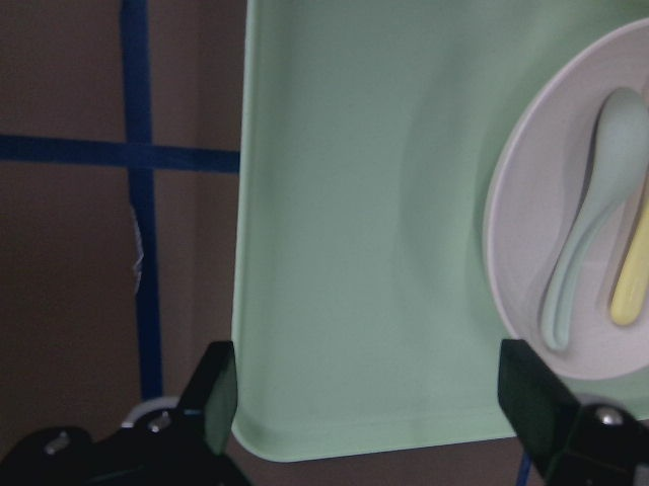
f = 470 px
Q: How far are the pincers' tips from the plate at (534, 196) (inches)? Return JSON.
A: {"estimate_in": 5.7}
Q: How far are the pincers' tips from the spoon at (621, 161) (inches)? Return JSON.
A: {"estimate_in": 7.0}
